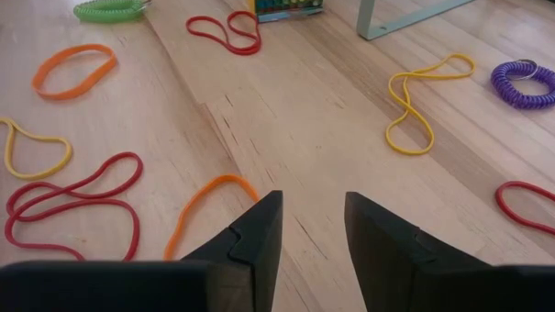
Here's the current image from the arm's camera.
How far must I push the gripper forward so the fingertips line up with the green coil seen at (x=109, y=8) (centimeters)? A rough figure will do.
About 23 centimeters
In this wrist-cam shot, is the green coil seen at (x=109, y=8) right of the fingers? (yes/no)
No
